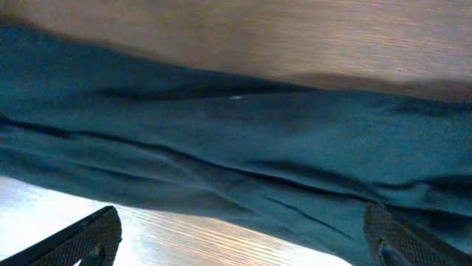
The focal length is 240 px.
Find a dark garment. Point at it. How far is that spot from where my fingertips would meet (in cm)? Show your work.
Where the fingertips would meet: at (233, 220), depth ≈ 9.5 cm
Dark garment: at (268, 155), depth ≈ 17.2 cm
Forward = object depth − fingertip depth = 17.2 − 9.5 = 7.7 cm
Right of the fingertips ≈ 2.5 cm
Down from the fingertips ≈ -1.8 cm
Straight-line distance = √(forward² + right² + down²) = √(7.7² + 2.5² + (-1.8)²) = 8.3 cm
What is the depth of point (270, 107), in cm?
16.6
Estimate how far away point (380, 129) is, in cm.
15.1
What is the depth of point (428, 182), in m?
0.149
